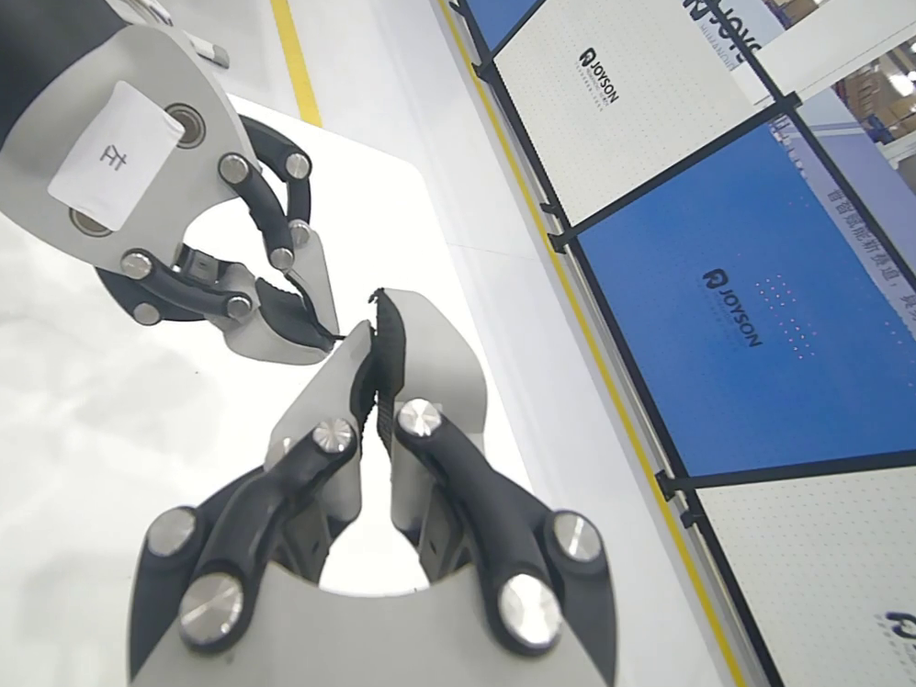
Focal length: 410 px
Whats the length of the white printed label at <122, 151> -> 40 millimeters
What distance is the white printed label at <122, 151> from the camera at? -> 121 millimeters
